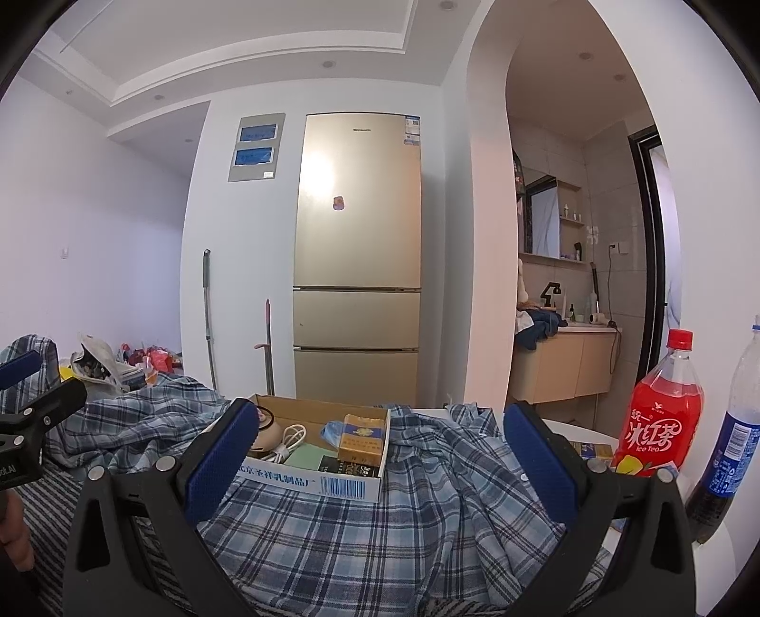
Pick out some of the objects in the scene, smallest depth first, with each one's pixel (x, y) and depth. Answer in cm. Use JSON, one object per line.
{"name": "small brown box", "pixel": [362, 442], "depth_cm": 34.0}
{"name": "beige round object", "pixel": [268, 439], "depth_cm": 34.2}
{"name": "white cable", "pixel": [294, 434], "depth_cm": 38.5}
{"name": "shallow cardboard box", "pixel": [313, 415], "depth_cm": 46.6}
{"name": "gold refrigerator", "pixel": [357, 285], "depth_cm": 117.3}
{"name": "wooden bathroom cabinet", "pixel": [577, 361], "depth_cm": 133.7}
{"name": "grey electrical panel", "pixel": [255, 152], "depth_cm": 155.9}

